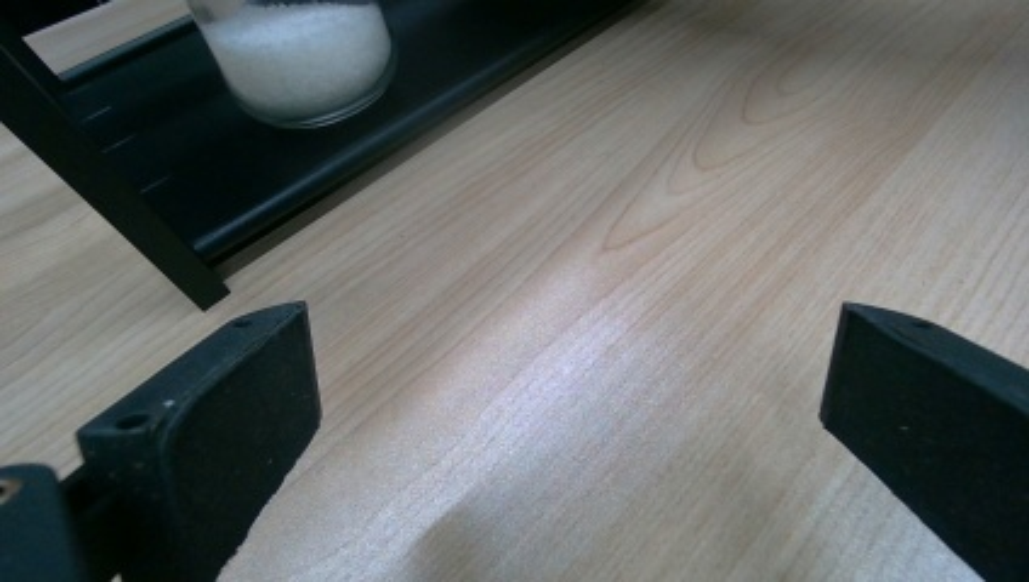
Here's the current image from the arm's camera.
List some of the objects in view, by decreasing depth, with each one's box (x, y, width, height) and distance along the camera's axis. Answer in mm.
1. black metal rack: [0, 0, 631, 308], 223 mm
2. glass jar: [187, 0, 209, 129], 180 mm

